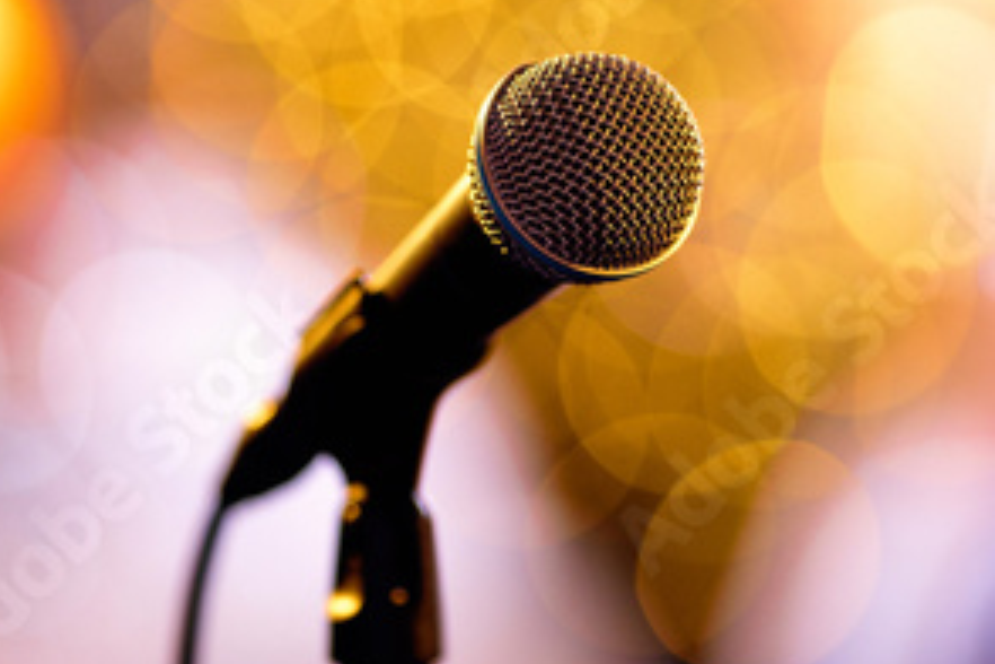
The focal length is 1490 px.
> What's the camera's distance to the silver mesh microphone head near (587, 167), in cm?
31.4 cm
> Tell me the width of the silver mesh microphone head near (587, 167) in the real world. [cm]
4.9 cm
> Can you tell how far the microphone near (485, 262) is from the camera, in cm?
32.7 cm
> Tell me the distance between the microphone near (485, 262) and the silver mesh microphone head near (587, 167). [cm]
3.2 cm
